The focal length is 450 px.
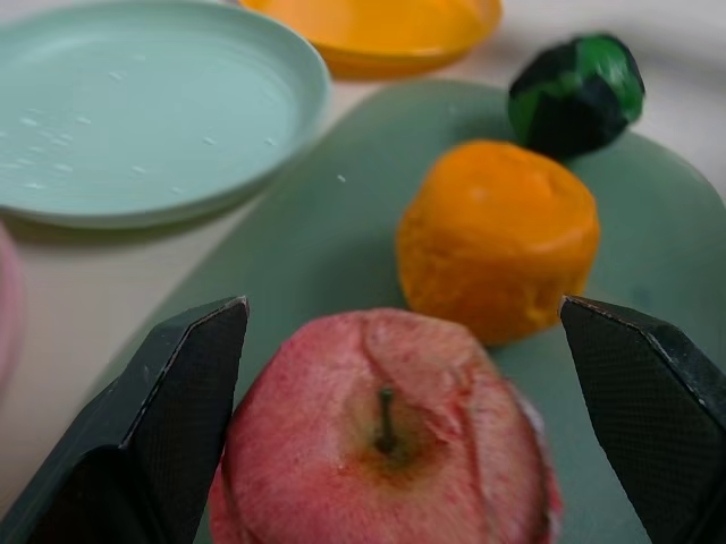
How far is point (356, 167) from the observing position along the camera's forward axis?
23.0cm

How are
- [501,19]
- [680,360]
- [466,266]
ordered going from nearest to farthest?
[680,360]
[466,266]
[501,19]

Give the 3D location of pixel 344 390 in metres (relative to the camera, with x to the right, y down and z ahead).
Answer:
(-0.004, 0.023, 0.087)

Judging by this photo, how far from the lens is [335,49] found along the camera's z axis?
276 millimetres

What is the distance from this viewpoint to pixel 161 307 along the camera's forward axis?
0.17 m

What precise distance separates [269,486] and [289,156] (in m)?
0.17

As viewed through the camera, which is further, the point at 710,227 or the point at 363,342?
the point at 710,227

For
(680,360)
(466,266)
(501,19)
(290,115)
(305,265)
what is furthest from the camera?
(501,19)

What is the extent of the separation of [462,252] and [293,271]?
0.08m

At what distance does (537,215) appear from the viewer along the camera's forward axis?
0.14m

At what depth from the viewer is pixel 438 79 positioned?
0.29 m

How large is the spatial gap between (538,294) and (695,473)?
84 millimetres

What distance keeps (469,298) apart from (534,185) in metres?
0.04

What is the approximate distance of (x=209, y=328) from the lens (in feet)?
0.26

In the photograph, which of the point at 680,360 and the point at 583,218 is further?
the point at 583,218

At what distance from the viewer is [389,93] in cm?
27.6

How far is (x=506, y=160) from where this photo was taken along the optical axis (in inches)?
6.00

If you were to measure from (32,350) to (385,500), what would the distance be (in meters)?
0.15

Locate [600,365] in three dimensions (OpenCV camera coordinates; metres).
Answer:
(0.046, 0.018, 0.086)

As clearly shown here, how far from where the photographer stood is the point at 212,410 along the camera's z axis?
0.08 metres

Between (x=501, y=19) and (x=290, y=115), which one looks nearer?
(x=290, y=115)

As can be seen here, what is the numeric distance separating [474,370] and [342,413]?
30 millimetres

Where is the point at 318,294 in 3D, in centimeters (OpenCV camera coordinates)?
(-1.8, 0.8, 18.0)
